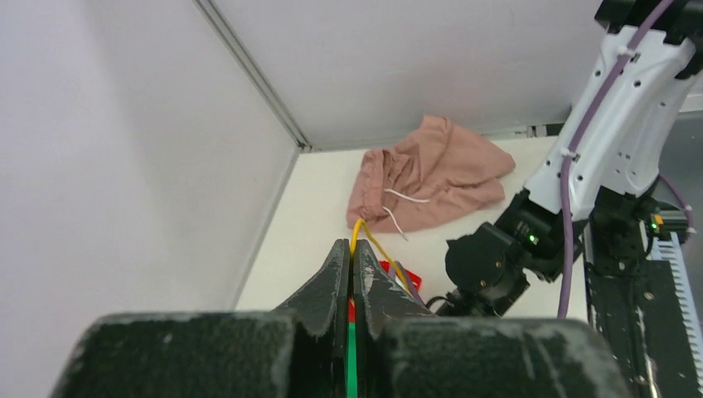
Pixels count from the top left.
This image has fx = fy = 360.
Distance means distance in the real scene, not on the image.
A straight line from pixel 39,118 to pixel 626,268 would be 0.935 m long.
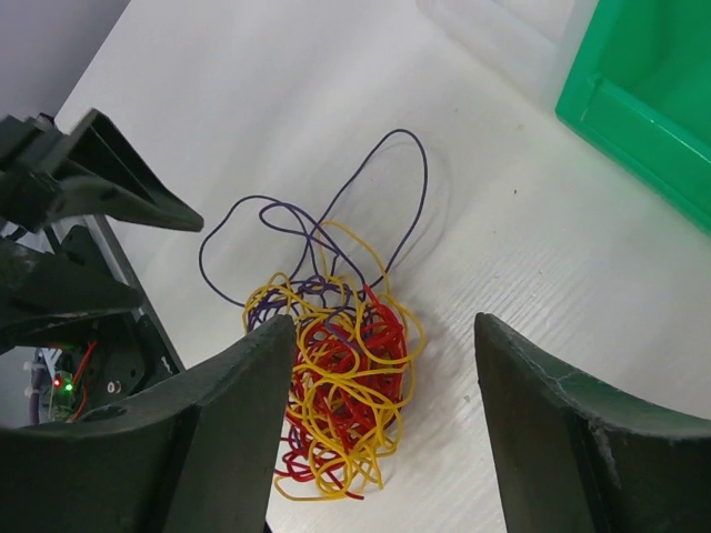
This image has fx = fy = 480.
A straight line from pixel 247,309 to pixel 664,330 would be 0.247 m long.
